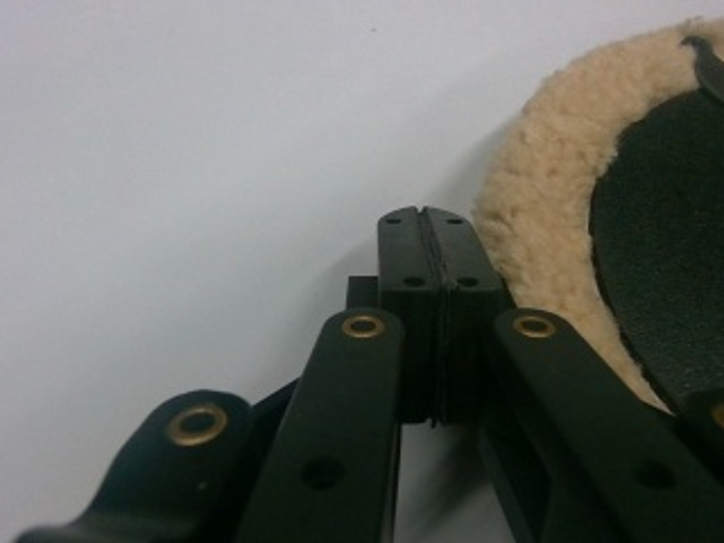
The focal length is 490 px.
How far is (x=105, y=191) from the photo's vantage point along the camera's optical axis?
12.9 cm

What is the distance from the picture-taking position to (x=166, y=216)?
0.12 meters

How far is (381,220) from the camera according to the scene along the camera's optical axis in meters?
0.10

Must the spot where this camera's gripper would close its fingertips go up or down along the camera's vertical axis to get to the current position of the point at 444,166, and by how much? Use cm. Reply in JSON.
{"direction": "up", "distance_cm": 2.3}

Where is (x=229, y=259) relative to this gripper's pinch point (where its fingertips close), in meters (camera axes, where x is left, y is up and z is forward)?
(0.042, -0.002, 0.010)

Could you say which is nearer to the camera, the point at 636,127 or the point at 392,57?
the point at 636,127

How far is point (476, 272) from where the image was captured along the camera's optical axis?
7.9cm

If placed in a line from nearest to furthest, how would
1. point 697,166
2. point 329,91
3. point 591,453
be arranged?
point 591,453 → point 697,166 → point 329,91

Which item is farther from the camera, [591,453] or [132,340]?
[132,340]

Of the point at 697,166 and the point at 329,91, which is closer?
the point at 697,166

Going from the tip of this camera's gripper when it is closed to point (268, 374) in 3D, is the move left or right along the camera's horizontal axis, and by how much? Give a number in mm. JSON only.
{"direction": "left", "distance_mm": 30}

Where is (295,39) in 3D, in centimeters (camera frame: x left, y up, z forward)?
(2.1, 7.2, 15.3)

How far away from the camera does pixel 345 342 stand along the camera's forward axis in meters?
0.07

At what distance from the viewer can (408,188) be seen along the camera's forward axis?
12.4 cm

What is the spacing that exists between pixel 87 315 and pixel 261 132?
0.06 meters

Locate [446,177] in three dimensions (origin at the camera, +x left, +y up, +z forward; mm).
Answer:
(-22, 24, 125)

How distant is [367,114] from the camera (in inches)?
5.40

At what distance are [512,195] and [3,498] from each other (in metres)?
0.11

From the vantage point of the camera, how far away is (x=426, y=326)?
7.9cm

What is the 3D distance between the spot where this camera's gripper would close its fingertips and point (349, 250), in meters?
0.02

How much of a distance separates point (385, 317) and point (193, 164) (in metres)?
0.08

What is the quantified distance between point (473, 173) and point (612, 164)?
38mm

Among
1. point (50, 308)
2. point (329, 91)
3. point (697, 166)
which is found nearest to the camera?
point (697, 166)

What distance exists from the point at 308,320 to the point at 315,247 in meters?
0.02

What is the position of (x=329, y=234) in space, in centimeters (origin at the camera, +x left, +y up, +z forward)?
(0.8, 0.9, 11.9)

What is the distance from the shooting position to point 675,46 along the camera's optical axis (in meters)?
0.10

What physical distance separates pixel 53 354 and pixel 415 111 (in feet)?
0.35
